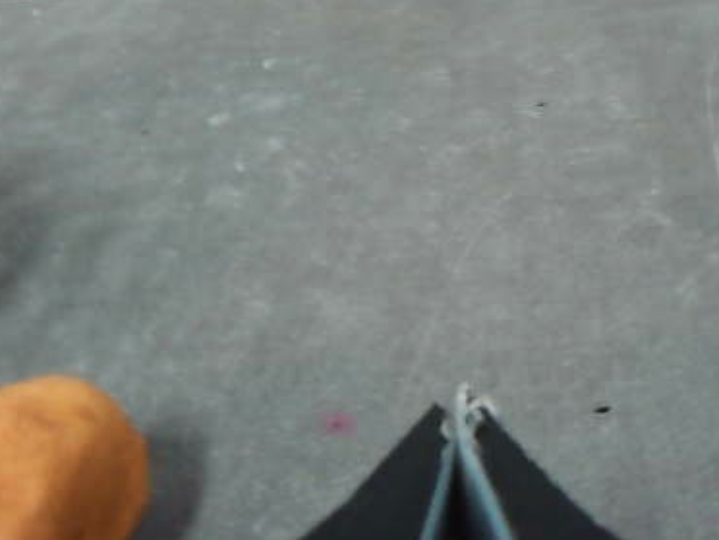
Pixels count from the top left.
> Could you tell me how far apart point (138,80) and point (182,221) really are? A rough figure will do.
~20 cm.
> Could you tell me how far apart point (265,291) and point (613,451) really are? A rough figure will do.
~17 cm.
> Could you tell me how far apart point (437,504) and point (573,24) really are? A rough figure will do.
~55 cm.
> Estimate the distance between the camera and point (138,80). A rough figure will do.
~59 cm.
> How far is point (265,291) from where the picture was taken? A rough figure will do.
~38 cm.
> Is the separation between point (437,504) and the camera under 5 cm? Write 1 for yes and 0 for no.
0
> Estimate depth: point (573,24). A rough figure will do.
~59 cm.
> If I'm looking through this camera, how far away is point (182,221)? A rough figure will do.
~43 cm.
